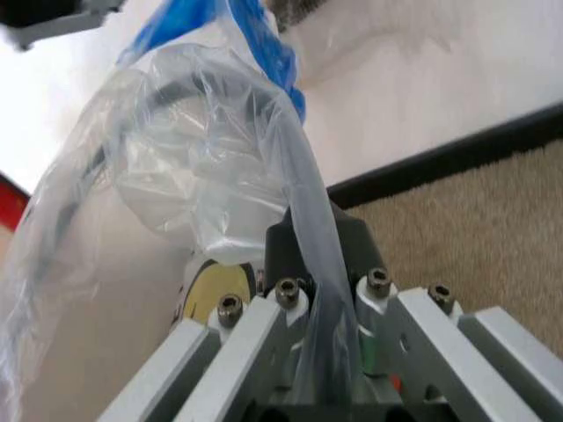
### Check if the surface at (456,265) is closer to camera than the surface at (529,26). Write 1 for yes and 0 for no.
0

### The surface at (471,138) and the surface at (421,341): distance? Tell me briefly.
Somewhere around 0.434 m.

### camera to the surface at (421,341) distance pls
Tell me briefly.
0.072 m, roughly.

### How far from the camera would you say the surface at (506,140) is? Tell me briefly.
About 0.401 m from the camera.

